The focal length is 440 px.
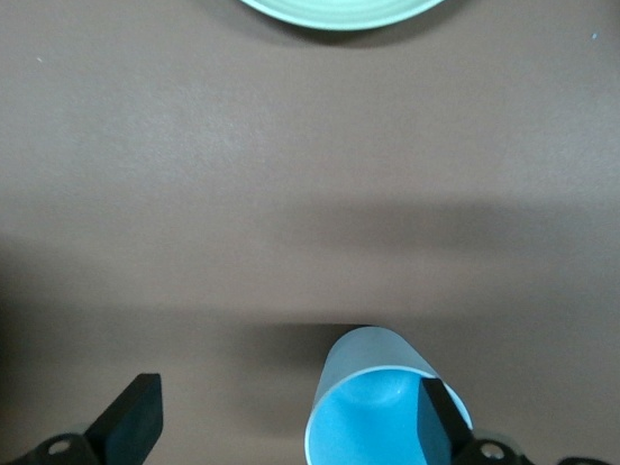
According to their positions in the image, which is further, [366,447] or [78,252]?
[78,252]

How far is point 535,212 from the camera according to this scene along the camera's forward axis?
262mm

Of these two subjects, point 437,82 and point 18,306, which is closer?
point 437,82

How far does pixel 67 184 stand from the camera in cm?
26.8

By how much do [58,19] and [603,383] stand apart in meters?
0.403

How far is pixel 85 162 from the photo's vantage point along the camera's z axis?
266 millimetres

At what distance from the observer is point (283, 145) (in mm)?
261

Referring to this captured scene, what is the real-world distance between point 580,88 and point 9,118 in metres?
0.340

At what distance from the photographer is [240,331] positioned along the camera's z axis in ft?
0.907

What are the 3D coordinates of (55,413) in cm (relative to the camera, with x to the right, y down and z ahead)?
(-16.8, 12.0, 28.7)

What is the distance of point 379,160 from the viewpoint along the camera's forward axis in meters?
0.260

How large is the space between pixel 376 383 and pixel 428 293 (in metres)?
0.067

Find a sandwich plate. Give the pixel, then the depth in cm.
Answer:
(325, 12), 24.1 cm

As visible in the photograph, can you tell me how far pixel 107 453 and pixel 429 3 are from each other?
23.6 cm

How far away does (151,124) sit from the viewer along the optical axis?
0.859 feet

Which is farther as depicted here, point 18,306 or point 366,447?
point 18,306

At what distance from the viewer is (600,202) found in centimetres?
26.0

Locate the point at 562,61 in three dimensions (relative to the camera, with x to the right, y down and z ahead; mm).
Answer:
(147, -100, 250)
